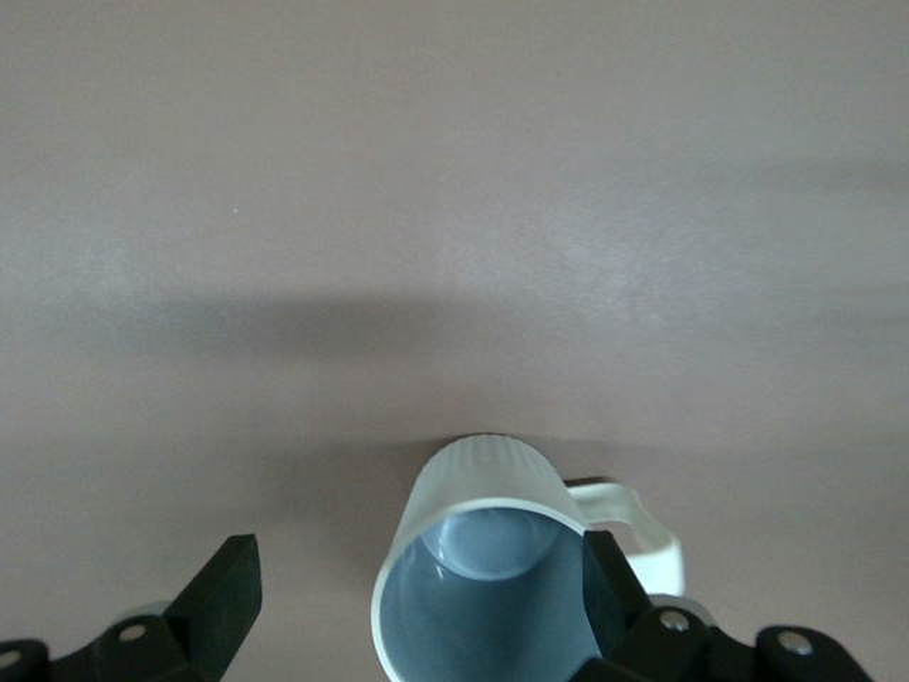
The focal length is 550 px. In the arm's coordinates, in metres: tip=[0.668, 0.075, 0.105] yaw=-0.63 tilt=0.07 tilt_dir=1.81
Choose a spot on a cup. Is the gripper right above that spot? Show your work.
Cup: pixel (477, 600)
Where the gripper would land: (430, 511)
Offset right in the picture ≈ 0.014 m
Offset up in the picture ≈ -0.067 m
Picture right, in the arm's axes = (cos(yaw), sin(yaw)) = (cos(-0.63), sin(-0.63)) = (0.808, -0.589)
Picture up, in the arm's axes = (-sin(yaw), cos(yaw)) = (0.589, 0.808)
Move = offset right × picture right + offset up × picture up = 0.014 × (0.808, -0.589) + (-0.067) × (0.589, 0.808) = (-0.028, -0.062) m
Target = tip + move = (0.668, 0.075) + (-0.028, -0.062) = (0.640, 0.013) m
Distance to move = √((-0.028)² + (-0.062)²) = 0.068 m
Lined up (within 0.02 m)? 0.068 ≥ 0.02, so no
